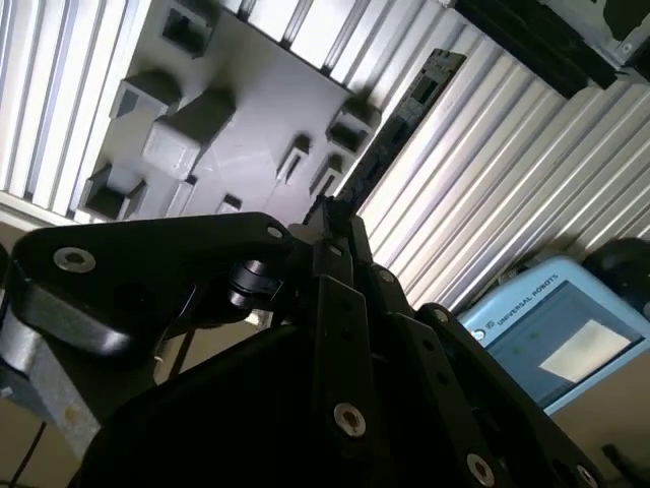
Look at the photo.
point (566,18) or point (483,90) in front: point (566,18)
camera depth of point (466,255) (cm): 43.9
camera-to-point (607,113) distance (cm): 36.5
